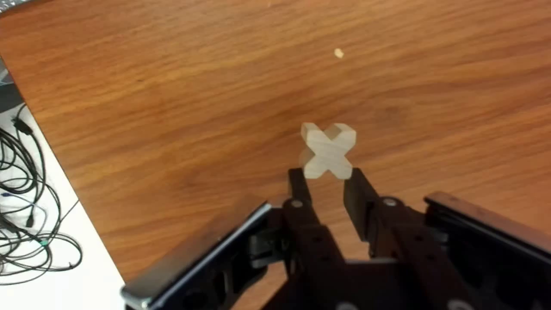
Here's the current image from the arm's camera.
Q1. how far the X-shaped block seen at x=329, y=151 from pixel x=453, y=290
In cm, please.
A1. 9.3 cm

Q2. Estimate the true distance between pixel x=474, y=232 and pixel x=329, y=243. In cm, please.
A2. 5.3 cm

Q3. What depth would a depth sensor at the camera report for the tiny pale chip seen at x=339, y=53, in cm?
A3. 18.7 cm

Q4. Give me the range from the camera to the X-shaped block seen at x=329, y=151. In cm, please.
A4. 16.0 cm

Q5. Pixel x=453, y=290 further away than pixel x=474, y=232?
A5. no

